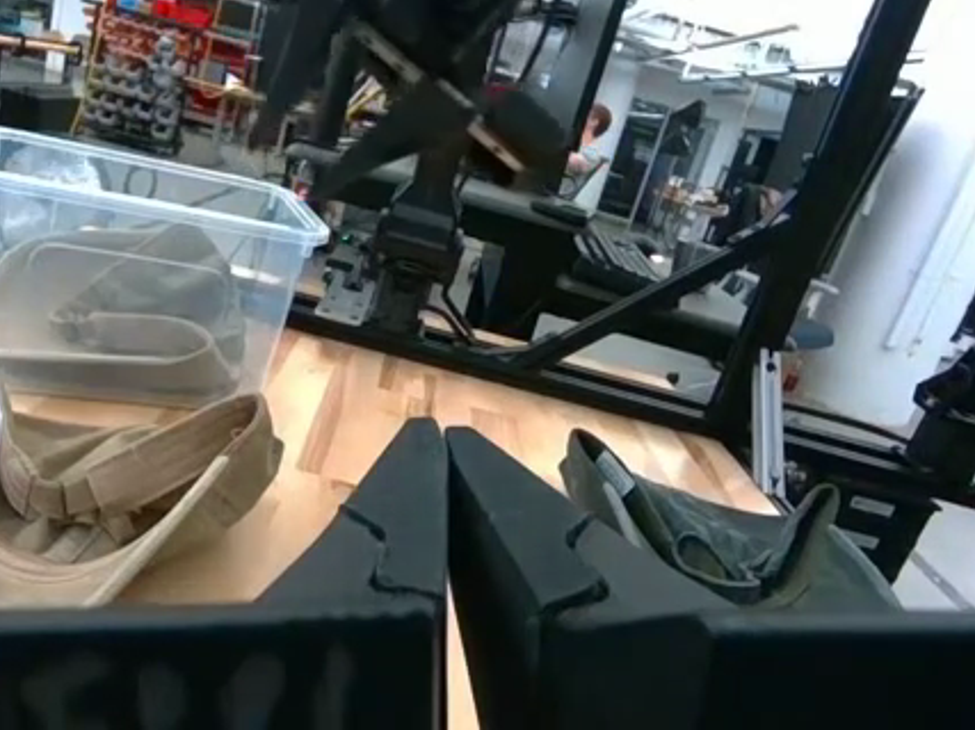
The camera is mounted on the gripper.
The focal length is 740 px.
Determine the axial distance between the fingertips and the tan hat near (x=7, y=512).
approximately 0.192 metres
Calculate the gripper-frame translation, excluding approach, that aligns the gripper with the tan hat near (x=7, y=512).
0.184 metres left / 0.140 metres down
